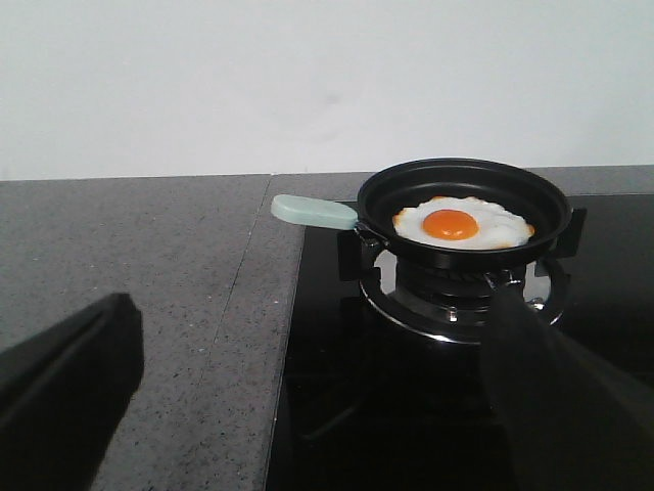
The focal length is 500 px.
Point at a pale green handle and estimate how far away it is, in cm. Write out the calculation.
Position in the image: (298, 210)
Endpoints: (271, 206), (357, 218)
Span in the image = √((357 - 271)² + (218 - 206)²) = 87 px
True span ≈ 6.3 cm
Depth = focal length · true span / span in the image = 500 · 6.3 / 87 = 36.2 cm
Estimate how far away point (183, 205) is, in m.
0.630
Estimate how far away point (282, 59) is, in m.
0.627
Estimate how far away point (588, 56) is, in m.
0.619
